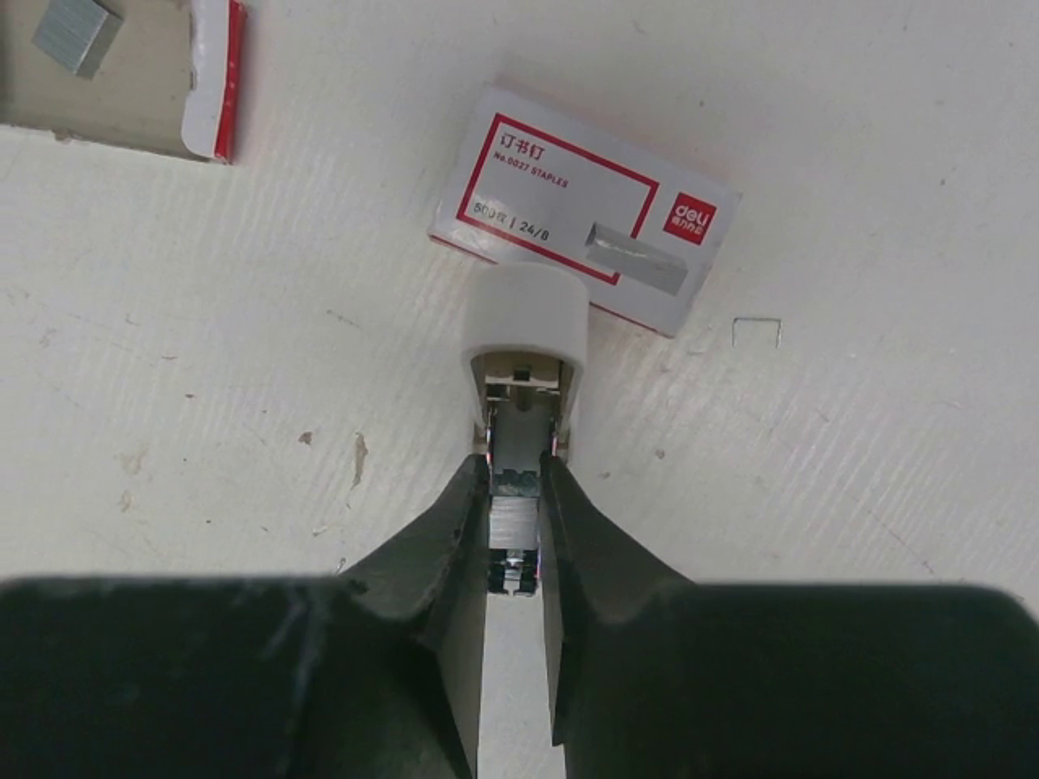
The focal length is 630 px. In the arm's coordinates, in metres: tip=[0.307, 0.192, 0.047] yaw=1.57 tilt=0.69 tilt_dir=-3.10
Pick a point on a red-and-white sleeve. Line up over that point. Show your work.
Red-and-white sleeve: at (585, 211)
Where the gripper would land: (517, 461)
Gap right in the image ~ 0.017 m
Gap up in the image ~ 0.060 m
Image right, in the arm's axes = (cos(yaw), sin(yaw)) = (cos(1.57), sin(1.57)) = (0.001, 1.000)
Image up, in the arm's axes = (-sin(yaw), cos(yaw)) = (-1.000, 0.001)
Move = gap right * image right + gap up * image up = 0.017 * (0.001, 1.000) + 0.060 * (-1.000, 0.001) = (-0.060, 0.017) m
Target = tip + move = (0.307, 0.192) + (-0.060, 0.017) = (0.247, 0.209) m
Distance to move = sqrt((-0.060)**2 + 0.017**2) = 0.062 m
Lined up already (within 0.02 m)? 0.062 >= 0.02, so no
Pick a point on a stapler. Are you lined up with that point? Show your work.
Stapler: at (521, 317)
Where the gripper would land: (517, 461)
Gap right in the image ~ 0.003 m
Gap up in the image ~ 0.039 m
Image right, in the arm's axes = (cos(yaw), sin(yaw)) = (cos(1.57), sin(1.57)) = (0.001, 1.000)
Image up, in the arm's axes = (-sin(yaw), cos(yaw)) = (-1.000, 0.001)
Move = gap right * image right + gap up * image up = 0.003 * (0.001, 1.000) + 0.039 * (-1.000, 0.001) = (-0.039, 0.003) m
Target = tip + move = (0.307, 0.192) + (-0.039, 0.003) = (0.268, 0.195) m
Distance to move = sqrt((-0.039)**2 + 0.003**2) = 0.039 m
Lined up (within 0.02 m)? 0.039 >= 0.02, so no
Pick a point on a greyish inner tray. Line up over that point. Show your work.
Greyish inner tray: at (112, 91)
Where the gripper would land: (517, 461)
Gap right in the image ~ -0.106 m
Gap up in the image ~ 0.092 m
Image right, in the arm's axes = (cos(yaw), sin(yaw)) = (cos(1.57), sin(1.57)) = (0.001, 1.000)
Image up, in the arm's axes = (-sin(yaw), cos(yaw)) = (-1.000, 0.001)
Move = gap right * image right + gap up * image up = -0.106 * (0.001, 1.000) + 0.092 * (-1.000, 0.001) = (-0.092, -0.106) m
Target = tip + move = (0.307, 0.192) + (-0.092, -0.106) = (0.215, 0.086) m
Distance to move = sqrt((-0.092)**2 + (-0.106)**2) = 0.140 m
Lined up already (within 0.02 m)? 0.140 >= 0.02, so no
